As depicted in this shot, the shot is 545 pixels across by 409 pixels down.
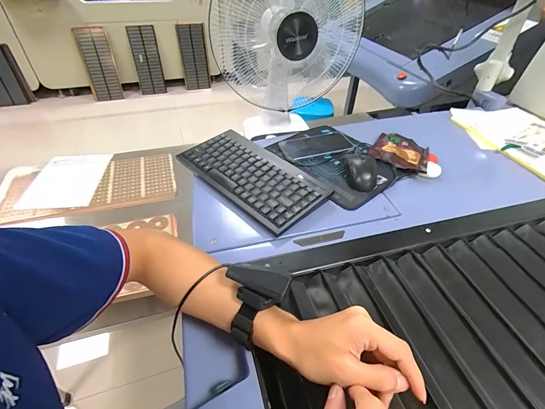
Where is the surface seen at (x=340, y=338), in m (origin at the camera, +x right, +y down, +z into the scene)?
(0.063, 0.125, 0.276)

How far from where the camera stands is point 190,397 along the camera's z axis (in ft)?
1.124

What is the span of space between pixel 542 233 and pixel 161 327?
1.242 metres

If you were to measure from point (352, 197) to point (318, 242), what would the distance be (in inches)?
5.26

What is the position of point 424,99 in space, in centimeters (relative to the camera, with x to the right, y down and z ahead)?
(75.5, -52.0, 146.4)

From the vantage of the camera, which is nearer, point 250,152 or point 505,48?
point 250,152

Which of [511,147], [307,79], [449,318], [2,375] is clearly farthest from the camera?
[307,79]

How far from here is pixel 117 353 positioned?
3.821ft

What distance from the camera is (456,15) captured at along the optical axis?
1537 mm

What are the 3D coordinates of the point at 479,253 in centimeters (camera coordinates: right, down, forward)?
(32.9, 7.8, 46.8)

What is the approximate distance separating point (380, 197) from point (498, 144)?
14.53 inches

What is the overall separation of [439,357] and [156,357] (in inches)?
44.51

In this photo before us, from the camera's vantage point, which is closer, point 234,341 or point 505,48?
point 234,341

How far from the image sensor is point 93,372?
3.701ft

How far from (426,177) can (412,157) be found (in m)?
0.053

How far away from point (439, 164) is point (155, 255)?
619mm

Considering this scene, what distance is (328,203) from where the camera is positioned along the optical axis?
0.541m

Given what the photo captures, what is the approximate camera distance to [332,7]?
3.006 feet

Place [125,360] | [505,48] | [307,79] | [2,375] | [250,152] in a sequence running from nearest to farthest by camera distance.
[2,375]
[250,152]
[505,48]
[307,79]
[125,360]

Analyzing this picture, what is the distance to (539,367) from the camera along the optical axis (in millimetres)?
357

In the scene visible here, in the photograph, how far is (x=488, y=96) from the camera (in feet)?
2.819

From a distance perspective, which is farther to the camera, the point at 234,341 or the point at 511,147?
the point at 511,147

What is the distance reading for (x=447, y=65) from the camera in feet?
4.277
